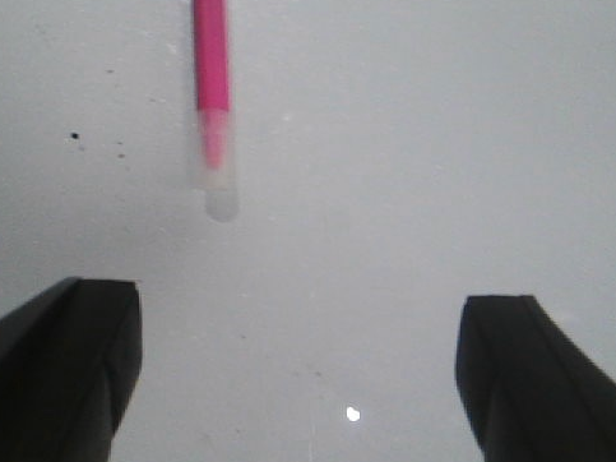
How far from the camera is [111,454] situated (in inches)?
10.79

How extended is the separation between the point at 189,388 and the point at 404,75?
174 millimetres

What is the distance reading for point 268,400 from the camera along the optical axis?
0.915ft

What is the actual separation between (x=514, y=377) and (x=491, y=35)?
0.813ft

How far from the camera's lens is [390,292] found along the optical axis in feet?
0.936

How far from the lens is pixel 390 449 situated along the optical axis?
0.279m

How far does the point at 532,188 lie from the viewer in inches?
11.49

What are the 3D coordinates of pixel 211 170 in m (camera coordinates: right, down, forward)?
(-0.045, -0.028, 0.288)

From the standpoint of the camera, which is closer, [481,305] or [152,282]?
[481,305]

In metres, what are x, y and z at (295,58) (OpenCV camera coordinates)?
(-0.006, -0.083, 0.295)

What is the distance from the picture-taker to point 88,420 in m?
0.084

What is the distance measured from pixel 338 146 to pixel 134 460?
163 mm

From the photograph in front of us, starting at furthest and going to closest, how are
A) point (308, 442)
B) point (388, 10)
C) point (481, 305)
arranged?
point (388, 10) → point (308, 442) → point (481, 305)

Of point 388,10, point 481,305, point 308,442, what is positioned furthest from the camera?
point 388,10

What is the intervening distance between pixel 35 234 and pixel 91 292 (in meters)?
0.197

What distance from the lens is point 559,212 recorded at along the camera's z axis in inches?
11.46

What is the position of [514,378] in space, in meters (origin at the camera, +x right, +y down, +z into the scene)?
(0.028, 0.020, 0.087)

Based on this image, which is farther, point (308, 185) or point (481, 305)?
point (308, 185)

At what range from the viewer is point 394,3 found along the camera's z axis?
0.299m

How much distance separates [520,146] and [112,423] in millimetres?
245

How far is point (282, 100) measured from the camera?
0.960 feet

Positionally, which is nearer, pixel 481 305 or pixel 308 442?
pixel 481 305
